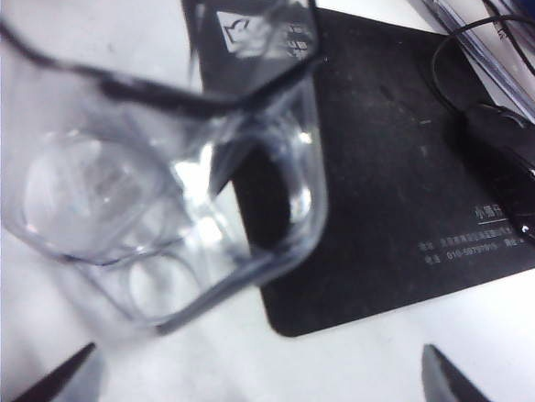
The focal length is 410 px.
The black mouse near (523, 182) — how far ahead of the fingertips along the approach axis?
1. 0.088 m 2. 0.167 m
2
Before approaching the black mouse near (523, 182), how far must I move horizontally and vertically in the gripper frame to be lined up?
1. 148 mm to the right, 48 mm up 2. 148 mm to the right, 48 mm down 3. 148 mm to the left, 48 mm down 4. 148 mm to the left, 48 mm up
2
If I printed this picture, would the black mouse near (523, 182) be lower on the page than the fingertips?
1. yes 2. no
2
